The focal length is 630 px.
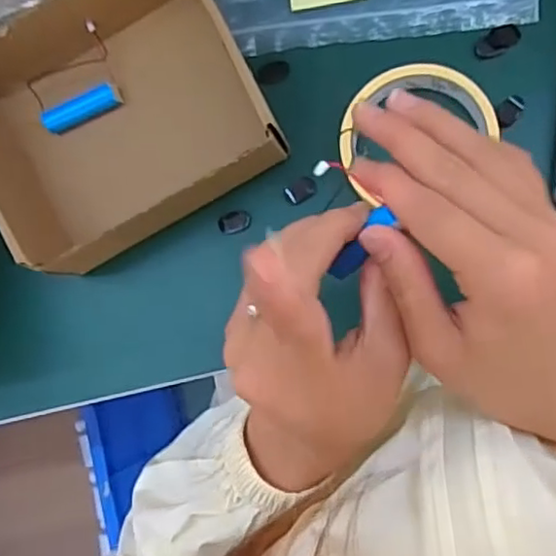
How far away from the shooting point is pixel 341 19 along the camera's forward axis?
399 millimetres

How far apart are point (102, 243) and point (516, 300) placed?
243mm

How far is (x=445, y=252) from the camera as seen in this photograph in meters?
0.220

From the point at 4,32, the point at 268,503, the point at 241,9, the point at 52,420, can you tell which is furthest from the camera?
the point at 52,420

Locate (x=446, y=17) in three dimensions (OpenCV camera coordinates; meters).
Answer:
(0.105, -0.163, 0.385)

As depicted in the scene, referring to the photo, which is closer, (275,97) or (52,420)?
(275,97)

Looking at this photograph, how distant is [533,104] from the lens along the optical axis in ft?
1.217

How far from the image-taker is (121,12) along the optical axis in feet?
1.329

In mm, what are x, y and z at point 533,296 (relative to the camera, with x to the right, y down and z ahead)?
(87, 6, 208)

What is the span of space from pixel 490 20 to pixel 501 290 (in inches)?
9.57

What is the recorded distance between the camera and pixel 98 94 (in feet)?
1.330

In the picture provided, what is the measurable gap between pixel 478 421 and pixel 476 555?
0.057 metres

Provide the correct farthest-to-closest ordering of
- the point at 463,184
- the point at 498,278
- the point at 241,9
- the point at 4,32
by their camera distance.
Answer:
the point at 241,9, the point at 4,32, the point at 463,184, the point at 498,278

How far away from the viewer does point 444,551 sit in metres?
0.209

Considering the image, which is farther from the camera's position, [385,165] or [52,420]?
[52,420]

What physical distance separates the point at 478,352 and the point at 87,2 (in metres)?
0.316

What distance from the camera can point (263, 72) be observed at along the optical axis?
0.406 metres

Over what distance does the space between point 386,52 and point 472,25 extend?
0.180 ft

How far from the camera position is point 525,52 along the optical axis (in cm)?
37.5

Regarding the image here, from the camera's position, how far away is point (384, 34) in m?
0.391

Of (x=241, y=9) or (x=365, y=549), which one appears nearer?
(x=365, y=549)

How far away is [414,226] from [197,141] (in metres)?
0.244

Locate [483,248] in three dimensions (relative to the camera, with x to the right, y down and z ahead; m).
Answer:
(0.071, -0.010, 0.210)
